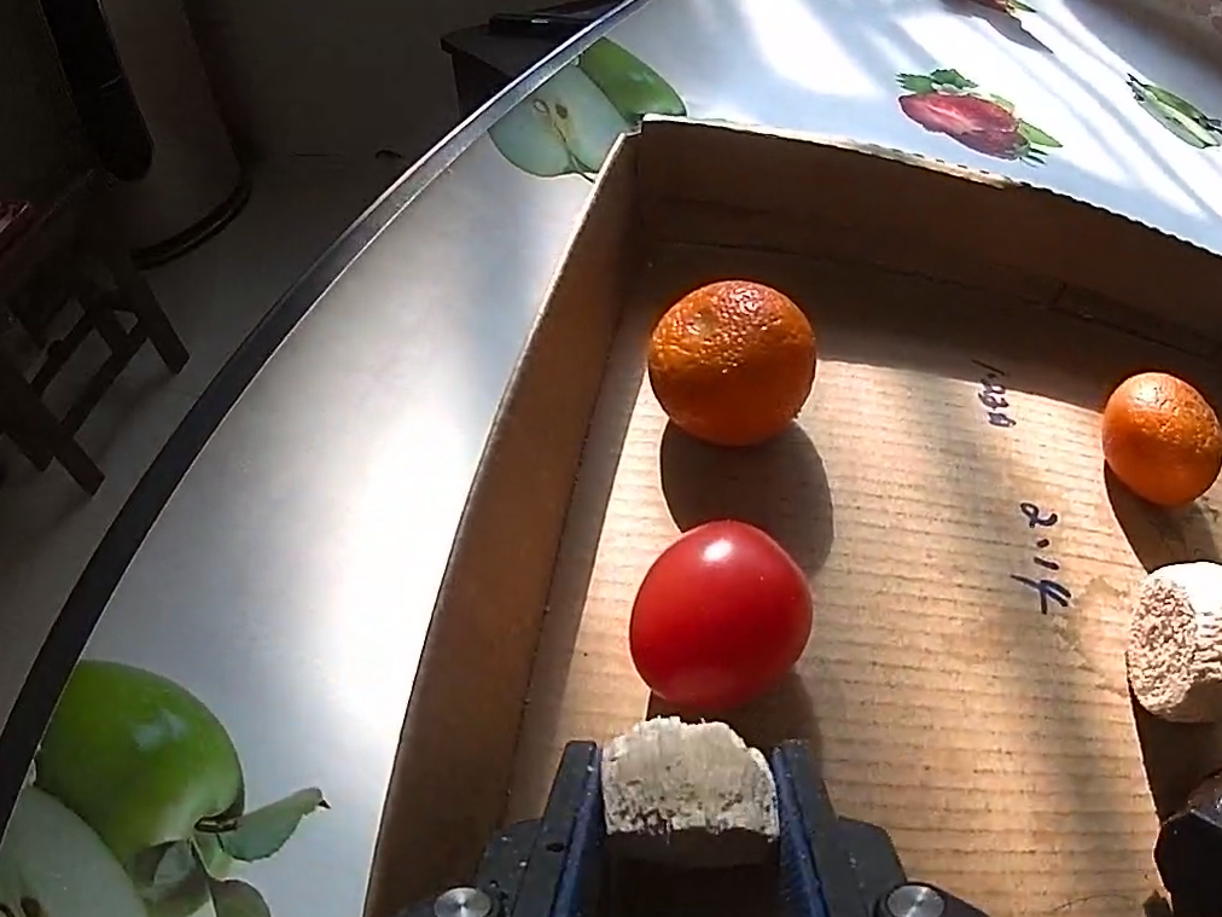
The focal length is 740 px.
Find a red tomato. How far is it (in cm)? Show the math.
Position in the image: (723, 609)
Edges: (649, 686), (784, 551)
Apparent size = √((784 − 649)² + (686 − 551)²) = 191 px
Real size ≈ 3.1 cm
Distance = focal length × real size ÷ apparent size = 740 × 3.1 ÷ 191 = 12.0 cm
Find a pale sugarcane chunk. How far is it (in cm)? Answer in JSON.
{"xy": [1212, 636], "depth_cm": 11.5}
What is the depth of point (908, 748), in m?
0.132
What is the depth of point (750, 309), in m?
0.141
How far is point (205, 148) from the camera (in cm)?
122.4
